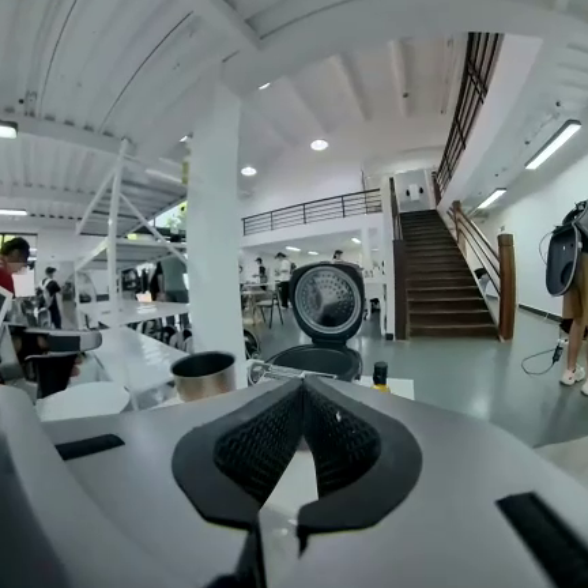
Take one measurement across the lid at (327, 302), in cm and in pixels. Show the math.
Physical size ~ 25.0 cm
Opposite edges: (291, 302), (364, 302)
Size in the image = 364 - 291 = 73 px
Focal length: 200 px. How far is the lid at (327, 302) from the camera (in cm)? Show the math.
Distance = focal length * physical size / size in the image = 200 * 25.0 / 73 = 68.5 cm
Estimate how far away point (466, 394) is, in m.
1.27
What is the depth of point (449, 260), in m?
3.37
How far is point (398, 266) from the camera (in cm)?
240.0
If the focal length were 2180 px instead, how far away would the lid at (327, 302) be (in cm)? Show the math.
Distance = focal length * physical size / size in the image = 2180 * 25.0 / 73 = 746.6 cm
